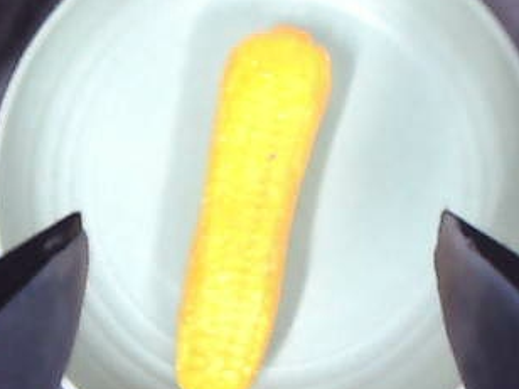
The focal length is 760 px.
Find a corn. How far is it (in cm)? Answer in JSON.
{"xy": [275, 86], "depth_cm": 26.3}
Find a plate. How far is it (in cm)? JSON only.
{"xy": [432, 125], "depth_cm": 29.4}
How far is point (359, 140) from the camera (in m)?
0.29
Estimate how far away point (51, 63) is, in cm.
28.6
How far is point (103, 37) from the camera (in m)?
0.29
